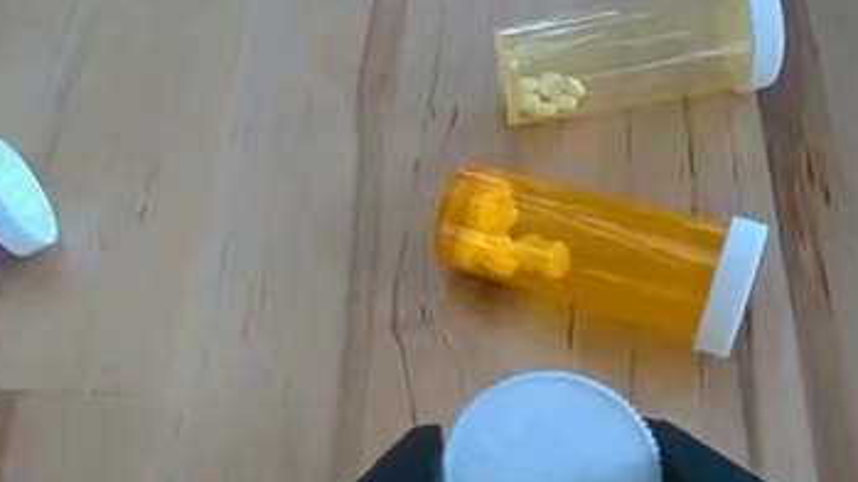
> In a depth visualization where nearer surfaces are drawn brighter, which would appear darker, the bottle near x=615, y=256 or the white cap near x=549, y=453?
the bottle
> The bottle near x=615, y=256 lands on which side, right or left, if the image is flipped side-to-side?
left
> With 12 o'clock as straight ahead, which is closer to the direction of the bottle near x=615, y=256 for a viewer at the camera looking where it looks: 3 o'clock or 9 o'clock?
3 o'clock
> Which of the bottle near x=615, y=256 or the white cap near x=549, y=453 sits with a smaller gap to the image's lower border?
the white cap
